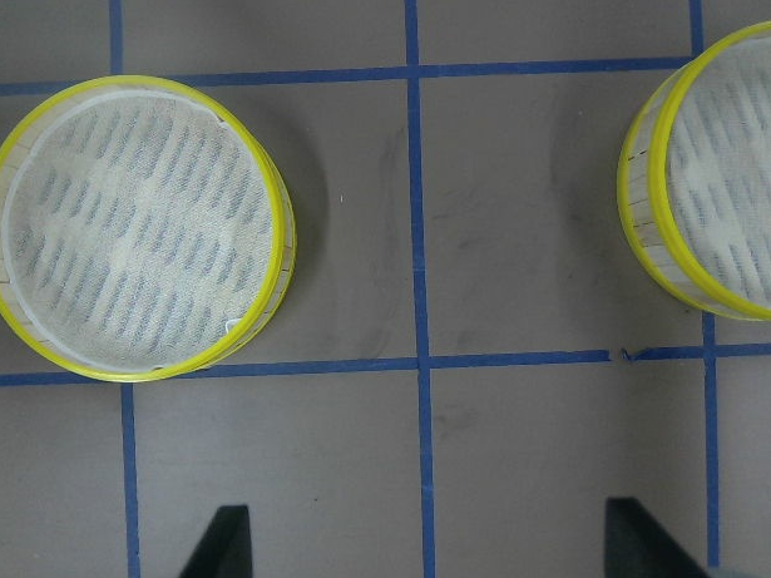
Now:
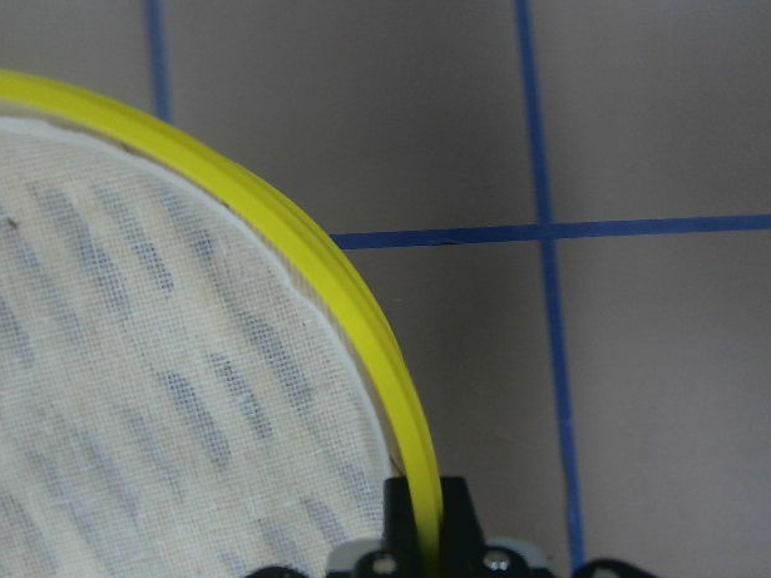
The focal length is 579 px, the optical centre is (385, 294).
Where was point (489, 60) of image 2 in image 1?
out of view
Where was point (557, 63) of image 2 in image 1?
out of view
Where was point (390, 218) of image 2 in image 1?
[576, 49]
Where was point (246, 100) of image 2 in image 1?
out of view
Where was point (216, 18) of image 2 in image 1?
out of view
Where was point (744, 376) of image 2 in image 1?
out of view
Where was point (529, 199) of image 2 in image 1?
[685, 36]
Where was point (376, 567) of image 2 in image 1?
on the gripper
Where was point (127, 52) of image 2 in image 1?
out of view
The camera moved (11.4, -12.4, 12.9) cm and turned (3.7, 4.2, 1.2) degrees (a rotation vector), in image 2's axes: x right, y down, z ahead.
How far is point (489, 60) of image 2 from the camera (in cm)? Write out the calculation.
Same point in image 1: out of view, so can't triangulate
Depth: about 37.5 cm
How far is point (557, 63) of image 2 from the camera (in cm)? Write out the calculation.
Same point in image 1: out of view, so can't triangulate
Depth: about 37.9 cm
